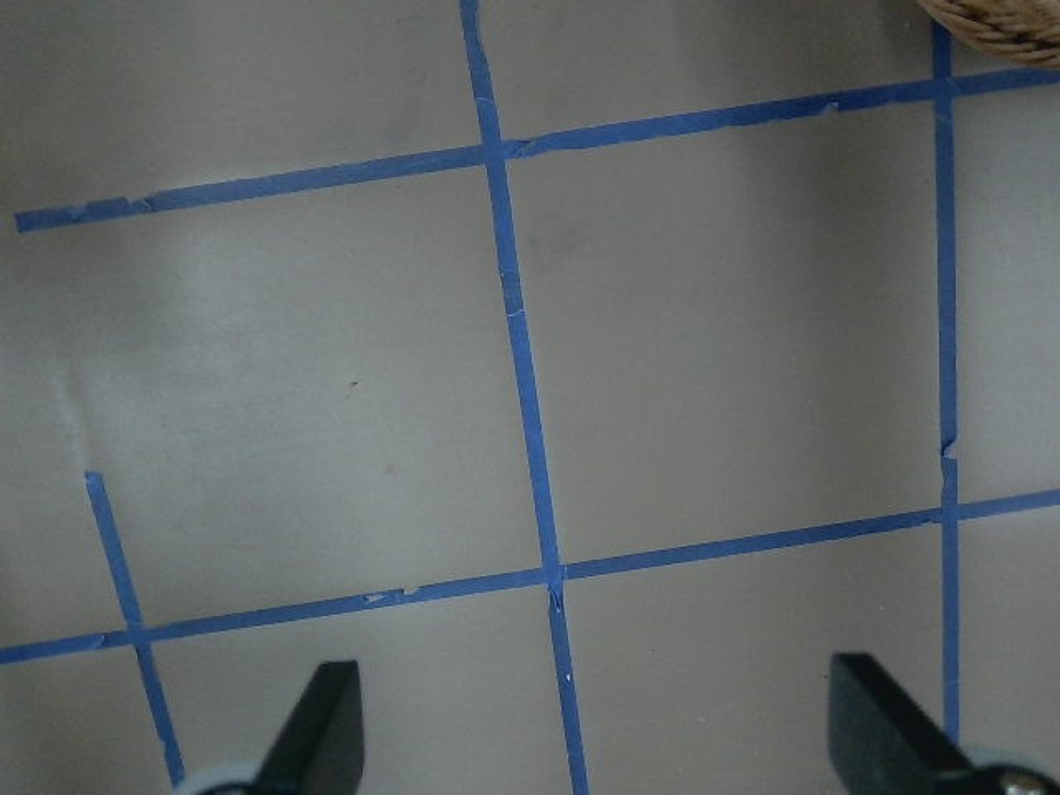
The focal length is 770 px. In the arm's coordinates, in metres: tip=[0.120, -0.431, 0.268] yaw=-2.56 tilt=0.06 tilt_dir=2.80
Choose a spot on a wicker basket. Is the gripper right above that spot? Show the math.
Wicker basket: pixel (1017, 32)
Where the gripper would land: (536, 422)
Error right in the image ≈ 0.207 m
Error up in the image ≈ 0.180 m
Image right, in the arm's axes = (cos(yaw), sin(yaw)) = (cos(-2.56), sin(-2.56)) = (-0.836, -0.549)
Image up, in the arm's axes = (-sin(yaw), cos(yaw)) = (0.549, -0.836)
Move = error right × image right + error up × image up = 0.207 × (-0.836, -0.549) + 0.180 × (0.549, -0.836) = (-0.074, -0.264) m
New position = tip + move = (0.120, -0.431) + (-0.074, -0.264) = (0.046, -0.695) m
Length of the move = √((-0.074)² + (-0.264)²) = 0.274 m
Lined up (within 0.02 m)? 0.274 ≥ 0.02, so no
